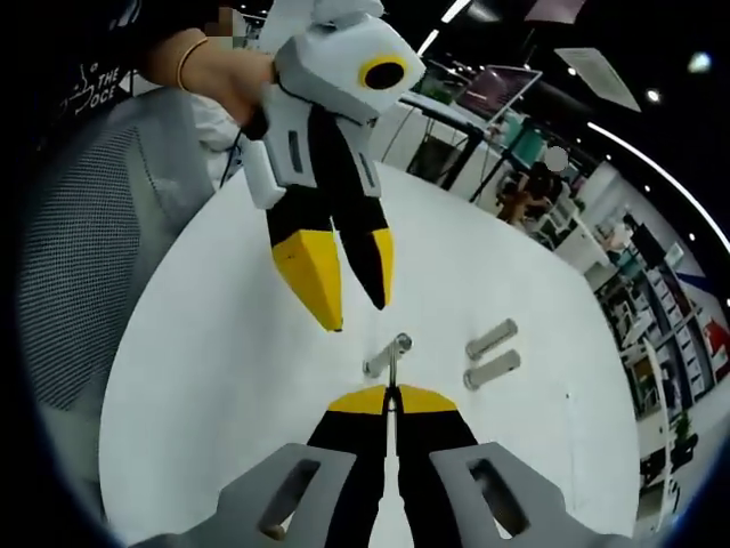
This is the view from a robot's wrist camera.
Input: Which has the larger distance to the camera, point (479, 369) or point (381, 255)? Tell me briefly.
Output: I think point (479, 369).
Input: Compute the depth of point (334, 271) in camera coordinates. I need it in inches. Tell me briefly.
Output: 4.3 inches from the camera.
Input: Guess how far point (546, 308) is from the lens. I need it in inches. Tell me briefly.
Output: 16.3 inches or so.
